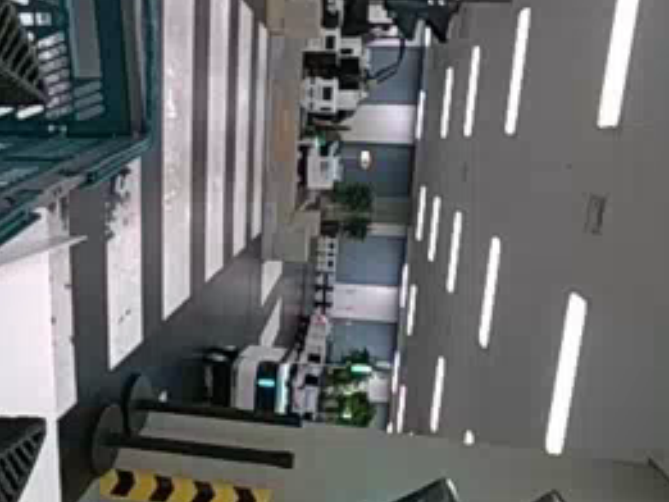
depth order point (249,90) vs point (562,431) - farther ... point (249,90)
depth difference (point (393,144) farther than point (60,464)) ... 9.74 meters
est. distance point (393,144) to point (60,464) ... 10.44 meters
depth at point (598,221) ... 3.96 meters
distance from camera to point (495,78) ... 7.07 meters
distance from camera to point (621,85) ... 3.80 meters
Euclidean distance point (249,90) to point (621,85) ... 2.99 meters
